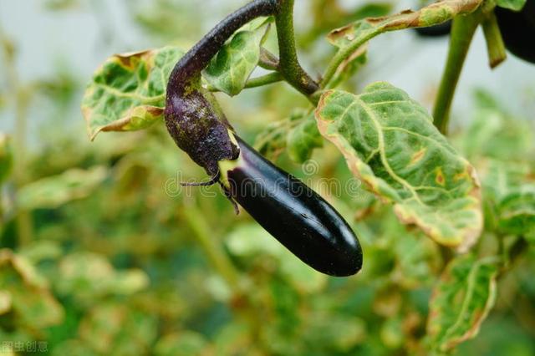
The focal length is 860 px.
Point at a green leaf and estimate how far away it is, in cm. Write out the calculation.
Location: (405, 160)
Edges: (333, 90), (478, 236)
Size in pixels = √((478 - 333)² + (236 - 90)²) = 206 px
Physical size ≈ 11.9 cm
Distance = focal length · physical size / size in pixels = 860 · 11.9 / 206 = 49.7 cm
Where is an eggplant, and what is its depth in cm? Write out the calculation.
Location: (292, 213)
Edges: (225, 161), (359, 270)
Size in pixels = √((359 - 225)² + (270 - 161)²) = 173 px
Physical size ≈ 10.2 cm
Distance = focal length · physical size / size in pixels = 860 · 10.2 / 173 = 50.7 cm
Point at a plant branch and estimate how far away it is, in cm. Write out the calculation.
Location: (454, 66)
Edges: (437, 128), (469, 14)
Size in pixels = √((469 - 437)² + (128 - 14)²) = 118 px
Physical size ≈ 8.3 cm
Distance = focal length · physical size / size in pixels = 860 · 8.3 / 118 = 60.5 cm
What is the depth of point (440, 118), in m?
0.634
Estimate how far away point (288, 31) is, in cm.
51.8
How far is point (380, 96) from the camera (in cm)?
52.3
